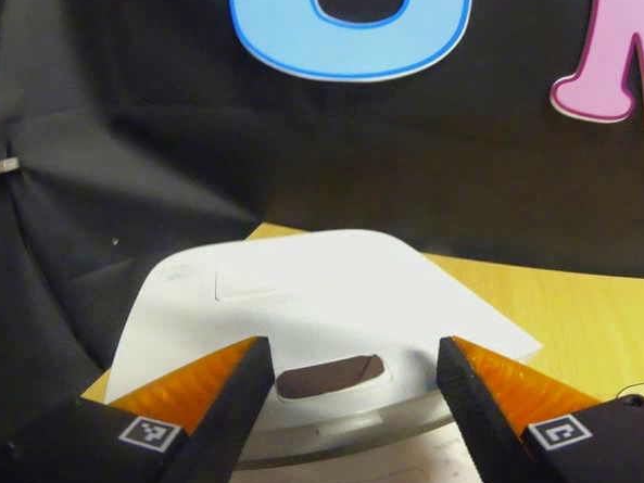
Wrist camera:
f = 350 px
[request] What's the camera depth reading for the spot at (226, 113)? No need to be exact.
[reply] 47 cm
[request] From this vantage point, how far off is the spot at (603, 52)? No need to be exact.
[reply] 24 cm
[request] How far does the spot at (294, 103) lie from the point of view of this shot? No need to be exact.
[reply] 43 cm
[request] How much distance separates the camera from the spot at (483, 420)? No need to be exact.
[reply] 9 cm
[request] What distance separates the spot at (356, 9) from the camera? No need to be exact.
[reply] 30 cm
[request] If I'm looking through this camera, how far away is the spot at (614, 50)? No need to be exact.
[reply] 23 cm
